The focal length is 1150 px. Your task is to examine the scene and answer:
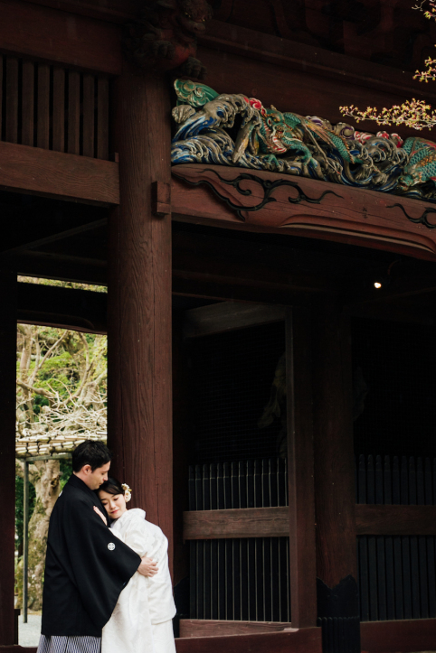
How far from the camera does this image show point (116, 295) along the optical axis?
641cm

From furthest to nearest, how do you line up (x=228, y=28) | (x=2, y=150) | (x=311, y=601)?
(x=311, y=601), (x=228, y=28), (x=2, y=150)

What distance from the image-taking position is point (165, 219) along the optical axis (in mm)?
6522

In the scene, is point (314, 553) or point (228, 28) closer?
point (228, 28)

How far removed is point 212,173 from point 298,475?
144 inches

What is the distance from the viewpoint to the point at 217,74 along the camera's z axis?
23.2 ft

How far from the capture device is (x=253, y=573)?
32.2 feet

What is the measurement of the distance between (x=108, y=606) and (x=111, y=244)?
216cm

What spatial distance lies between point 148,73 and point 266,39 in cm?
101

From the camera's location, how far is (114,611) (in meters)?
5.28

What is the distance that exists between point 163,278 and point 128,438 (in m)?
0.92

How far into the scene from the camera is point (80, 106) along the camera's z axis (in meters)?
6.54

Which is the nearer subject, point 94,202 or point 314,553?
point 94,202

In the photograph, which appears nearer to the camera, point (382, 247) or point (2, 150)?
point (2, 150)

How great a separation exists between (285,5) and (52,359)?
53.6 feet

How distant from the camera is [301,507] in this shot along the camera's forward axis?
9.58 metres

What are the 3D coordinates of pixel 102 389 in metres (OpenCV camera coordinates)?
(-2.22, 1.22, 22.04)

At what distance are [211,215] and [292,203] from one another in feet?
2.05

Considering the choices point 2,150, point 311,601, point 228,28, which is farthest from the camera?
point 311,601

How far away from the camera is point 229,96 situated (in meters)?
6.93

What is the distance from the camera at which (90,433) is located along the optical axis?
1811cm

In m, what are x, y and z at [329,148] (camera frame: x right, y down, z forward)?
(0.72, -1.15, 7.39)

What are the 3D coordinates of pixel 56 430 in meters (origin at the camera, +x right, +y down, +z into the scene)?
(-2.57, 1.66, 18.26)
